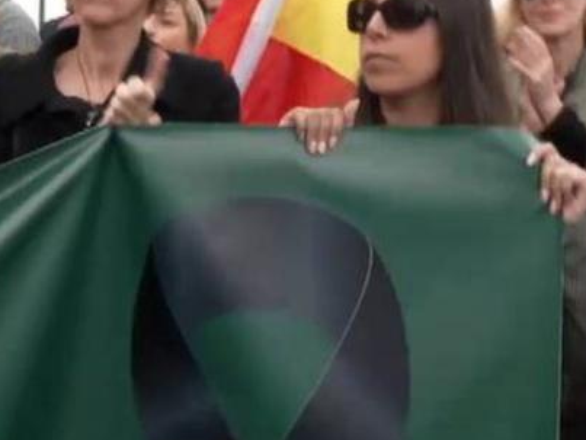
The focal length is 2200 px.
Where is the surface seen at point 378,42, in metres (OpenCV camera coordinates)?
(0.17, -0.35, 4.33)

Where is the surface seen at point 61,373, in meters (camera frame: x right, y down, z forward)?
(-0.39, 0.26, 3.72)

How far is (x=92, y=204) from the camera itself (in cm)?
383

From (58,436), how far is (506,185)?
0.90m

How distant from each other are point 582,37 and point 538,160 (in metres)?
2.81

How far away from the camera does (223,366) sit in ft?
12.4

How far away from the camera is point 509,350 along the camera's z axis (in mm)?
3809

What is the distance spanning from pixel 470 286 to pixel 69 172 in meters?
0.73

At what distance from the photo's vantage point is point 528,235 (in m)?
3.87

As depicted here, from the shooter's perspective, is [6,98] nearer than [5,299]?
No

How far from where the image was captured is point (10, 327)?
3.71 meters

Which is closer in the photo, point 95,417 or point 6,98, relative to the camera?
point 95,417

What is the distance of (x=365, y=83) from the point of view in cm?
442

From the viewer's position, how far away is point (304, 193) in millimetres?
3871

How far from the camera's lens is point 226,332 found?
380 centimetres

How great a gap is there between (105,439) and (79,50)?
120cm

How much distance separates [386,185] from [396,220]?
0.07m

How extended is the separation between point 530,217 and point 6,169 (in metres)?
0.92

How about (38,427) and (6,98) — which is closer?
(38,427)

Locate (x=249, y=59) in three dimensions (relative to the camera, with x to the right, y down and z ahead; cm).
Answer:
(-12, -43, 588)

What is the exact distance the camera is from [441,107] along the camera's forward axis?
4339 mm
